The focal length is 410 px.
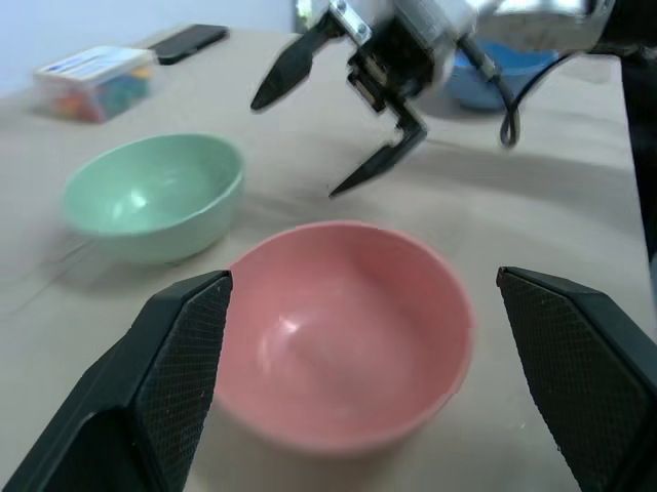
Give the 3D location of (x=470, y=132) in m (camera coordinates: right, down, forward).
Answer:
(0.148, -0.121, 0.420)

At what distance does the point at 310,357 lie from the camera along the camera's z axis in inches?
9.59

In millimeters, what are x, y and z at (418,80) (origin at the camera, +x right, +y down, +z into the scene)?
(58, -109, 260)

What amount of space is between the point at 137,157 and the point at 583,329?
38.4cm

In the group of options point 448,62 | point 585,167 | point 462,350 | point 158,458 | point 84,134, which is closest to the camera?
point 158,458

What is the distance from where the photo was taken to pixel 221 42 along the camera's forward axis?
74.7 centimetres

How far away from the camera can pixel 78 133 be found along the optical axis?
0.50 m

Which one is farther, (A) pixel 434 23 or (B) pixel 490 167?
(B) pixel 490 167

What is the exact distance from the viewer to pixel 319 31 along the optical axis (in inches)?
10.39

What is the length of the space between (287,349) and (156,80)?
0.54 meters

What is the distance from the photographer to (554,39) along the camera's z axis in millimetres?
298

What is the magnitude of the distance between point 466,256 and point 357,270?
0.279ft

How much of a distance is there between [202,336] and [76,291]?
0.898 ft

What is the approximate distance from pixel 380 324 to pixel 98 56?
55.5 cm

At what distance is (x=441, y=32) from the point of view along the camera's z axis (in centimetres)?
24.0

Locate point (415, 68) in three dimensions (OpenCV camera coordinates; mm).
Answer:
(54, -113, 251)

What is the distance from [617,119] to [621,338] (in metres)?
0.48

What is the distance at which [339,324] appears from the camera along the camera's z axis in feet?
0.84

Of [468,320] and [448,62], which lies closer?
[468,320]

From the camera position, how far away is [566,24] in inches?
11.28

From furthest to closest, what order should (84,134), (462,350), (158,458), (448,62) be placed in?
(84,134)
(448,62)
(462,350)
(158,458)

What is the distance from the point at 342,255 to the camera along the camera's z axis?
26.5cm

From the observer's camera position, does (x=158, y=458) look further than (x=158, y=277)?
No
